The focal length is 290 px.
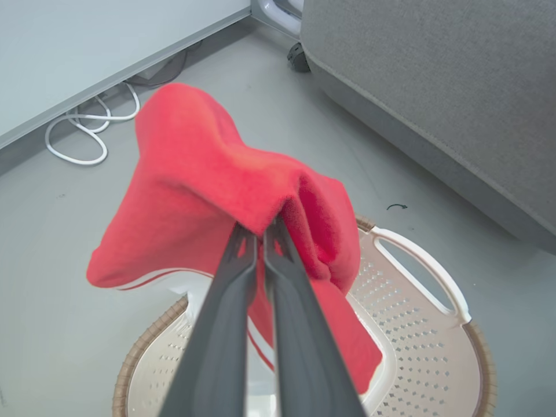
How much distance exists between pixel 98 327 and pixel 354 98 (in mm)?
524

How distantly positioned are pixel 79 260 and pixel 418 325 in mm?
479

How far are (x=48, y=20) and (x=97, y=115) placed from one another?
0.649 ft

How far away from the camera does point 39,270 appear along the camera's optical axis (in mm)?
421

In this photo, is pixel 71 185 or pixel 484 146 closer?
pixel 484 146

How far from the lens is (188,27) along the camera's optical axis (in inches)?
21.67

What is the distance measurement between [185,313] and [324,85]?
17.54 inches

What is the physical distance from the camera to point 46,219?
458 mm

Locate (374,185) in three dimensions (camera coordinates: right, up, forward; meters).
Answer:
(0.170, 0.042, 0.503)

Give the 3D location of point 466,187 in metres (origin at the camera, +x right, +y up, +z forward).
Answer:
(0.270, 0.030, 0.409)

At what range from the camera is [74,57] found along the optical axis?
17.35 inches

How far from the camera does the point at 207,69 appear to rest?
636 mm

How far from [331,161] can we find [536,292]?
0.370 metres

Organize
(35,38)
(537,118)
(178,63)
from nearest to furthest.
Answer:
(537,118) → (35,38) → (178,63)

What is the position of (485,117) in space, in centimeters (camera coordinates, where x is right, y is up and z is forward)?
(23.6, 10.3, 32.0)

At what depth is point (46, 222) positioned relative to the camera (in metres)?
0.456

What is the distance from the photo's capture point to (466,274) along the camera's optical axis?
17.10 inches

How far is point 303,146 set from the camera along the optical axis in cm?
53.9

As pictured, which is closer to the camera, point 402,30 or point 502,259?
point 402,30

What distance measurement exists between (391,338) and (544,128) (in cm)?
28.7

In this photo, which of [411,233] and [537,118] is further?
[411,233]

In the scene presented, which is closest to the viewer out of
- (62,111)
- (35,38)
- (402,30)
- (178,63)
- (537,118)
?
(537,118)

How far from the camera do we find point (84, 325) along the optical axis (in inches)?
15.32
